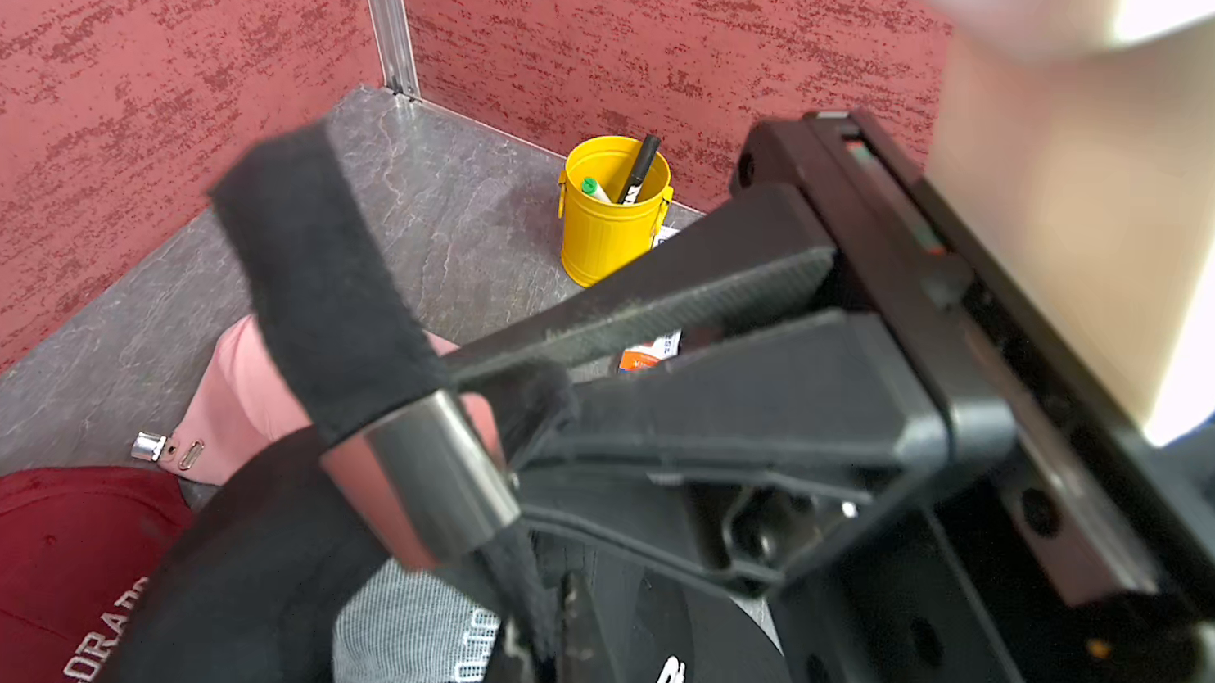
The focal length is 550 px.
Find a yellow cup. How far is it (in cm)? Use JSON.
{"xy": [612, 213], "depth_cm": 49.0}
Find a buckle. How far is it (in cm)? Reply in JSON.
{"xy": [422, 476], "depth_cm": 7.4}
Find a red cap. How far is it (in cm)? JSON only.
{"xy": [5, 594], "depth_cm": 29.8}
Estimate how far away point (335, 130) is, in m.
0.713
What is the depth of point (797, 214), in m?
0.104
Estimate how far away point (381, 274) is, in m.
0.074
